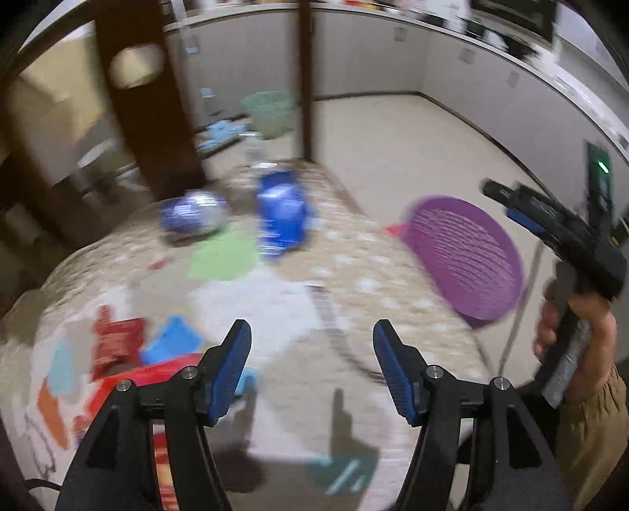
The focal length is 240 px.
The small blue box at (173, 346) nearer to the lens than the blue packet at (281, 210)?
Yes
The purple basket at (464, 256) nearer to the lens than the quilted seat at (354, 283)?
No
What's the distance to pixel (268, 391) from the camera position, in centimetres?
Close to 18.4 cm.
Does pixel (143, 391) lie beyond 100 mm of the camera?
No
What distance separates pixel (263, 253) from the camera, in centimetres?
26.0 cm, roughly.
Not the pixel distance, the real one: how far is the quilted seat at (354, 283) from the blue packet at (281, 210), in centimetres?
I get 10.8 cm.
